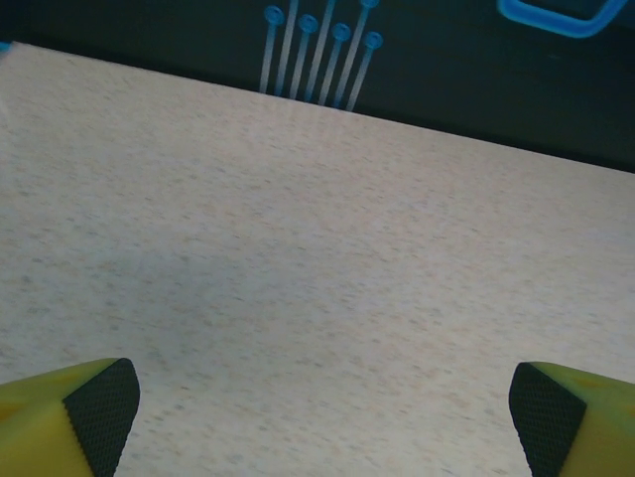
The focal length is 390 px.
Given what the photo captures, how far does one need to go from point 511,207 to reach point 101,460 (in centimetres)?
45.9

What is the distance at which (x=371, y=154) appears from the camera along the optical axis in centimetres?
43.9

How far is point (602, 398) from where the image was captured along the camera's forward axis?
69 mm

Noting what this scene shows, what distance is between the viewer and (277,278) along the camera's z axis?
1.015ft

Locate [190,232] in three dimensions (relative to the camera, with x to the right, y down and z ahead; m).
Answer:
(-0.104, -0.005, 0.316)

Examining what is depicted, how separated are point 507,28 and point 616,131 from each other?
244 mm

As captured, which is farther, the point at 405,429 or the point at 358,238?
the point at 358,238

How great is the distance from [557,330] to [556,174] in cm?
25.7

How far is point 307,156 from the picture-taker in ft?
1.343

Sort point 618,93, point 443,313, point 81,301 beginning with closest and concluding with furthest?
1. point 81,301
2. point 443,313
3. point 618,93

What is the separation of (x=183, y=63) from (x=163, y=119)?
0.101 m

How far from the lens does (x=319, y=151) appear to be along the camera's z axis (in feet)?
1.380

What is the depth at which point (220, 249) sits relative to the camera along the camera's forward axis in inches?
12.31

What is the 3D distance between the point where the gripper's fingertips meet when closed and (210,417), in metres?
0.176

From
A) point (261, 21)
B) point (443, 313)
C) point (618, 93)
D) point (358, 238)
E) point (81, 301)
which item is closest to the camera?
point (81, 301)

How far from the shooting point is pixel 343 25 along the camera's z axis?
1.375 ft

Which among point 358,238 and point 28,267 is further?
point 358,238

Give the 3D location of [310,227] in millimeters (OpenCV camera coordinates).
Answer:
(-7, -10, 351)

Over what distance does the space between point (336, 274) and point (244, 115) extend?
217 millimetres

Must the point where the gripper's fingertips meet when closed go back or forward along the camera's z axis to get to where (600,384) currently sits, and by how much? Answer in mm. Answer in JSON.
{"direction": "back", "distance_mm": 18}

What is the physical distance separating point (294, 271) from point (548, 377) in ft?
0.814

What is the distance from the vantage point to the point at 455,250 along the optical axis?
1.238 ft

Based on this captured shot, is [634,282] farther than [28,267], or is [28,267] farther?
[634,282]

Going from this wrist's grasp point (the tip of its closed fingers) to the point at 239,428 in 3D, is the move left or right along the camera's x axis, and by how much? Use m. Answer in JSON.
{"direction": "left", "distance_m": 0.049}

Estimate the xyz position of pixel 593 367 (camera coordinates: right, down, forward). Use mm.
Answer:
(241, 112, 333)

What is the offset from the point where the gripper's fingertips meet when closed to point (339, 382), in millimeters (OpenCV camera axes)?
(14, 67, 177)

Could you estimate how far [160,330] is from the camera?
0.262m
